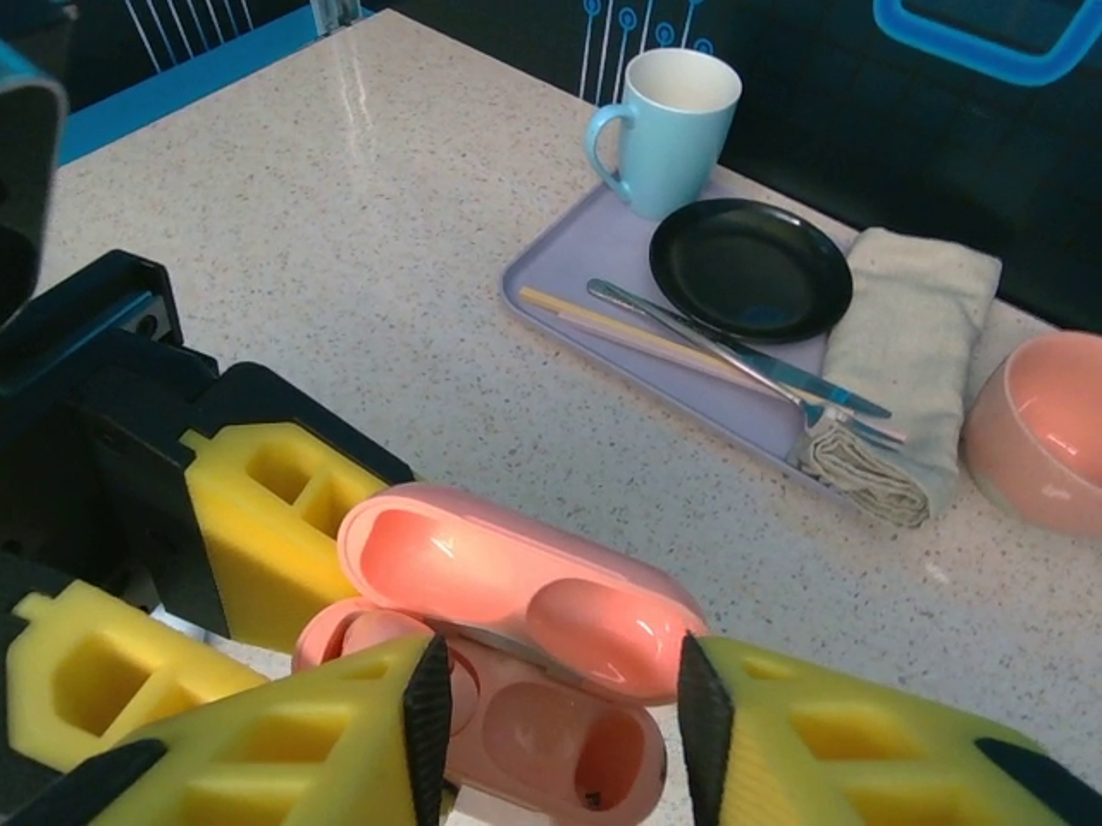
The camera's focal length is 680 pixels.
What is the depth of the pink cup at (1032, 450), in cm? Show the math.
Physical size ~ 10.8 cm
Edges: (1032, 339), (1032, 522)
Size in the image = 522 - 339 = 183 px
Depth = focal length * physical size / size in the image = 680 * 10.8 / 183 = 40.1 cm
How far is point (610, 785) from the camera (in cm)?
10.1
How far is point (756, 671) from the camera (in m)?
0.079
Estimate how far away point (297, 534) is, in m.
0.110
